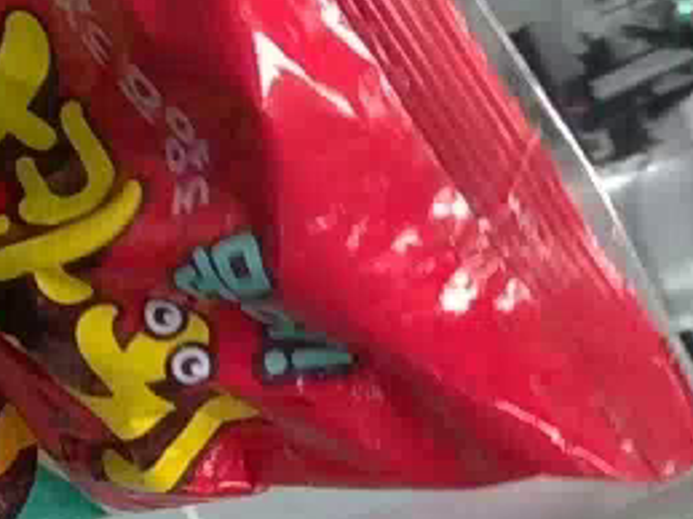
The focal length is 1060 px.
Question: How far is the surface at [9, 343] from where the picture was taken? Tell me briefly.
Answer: Looks like 16.3 cm.

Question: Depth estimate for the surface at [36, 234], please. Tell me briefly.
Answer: Approximately 16.1 cm.

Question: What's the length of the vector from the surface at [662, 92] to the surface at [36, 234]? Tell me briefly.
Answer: 429.0 cm or so.

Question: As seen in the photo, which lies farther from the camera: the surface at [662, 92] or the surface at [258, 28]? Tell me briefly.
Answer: The surface at [662, 92] lies farther out.

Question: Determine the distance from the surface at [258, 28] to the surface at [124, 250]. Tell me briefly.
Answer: approx 3.9 cm

